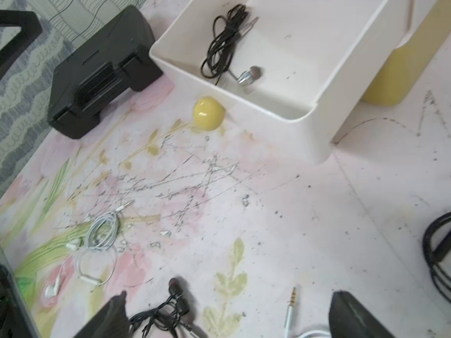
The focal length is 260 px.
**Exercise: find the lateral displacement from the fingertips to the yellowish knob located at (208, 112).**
1.8 cm to the left

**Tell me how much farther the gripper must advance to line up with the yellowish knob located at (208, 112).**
roughly 15.5 cm

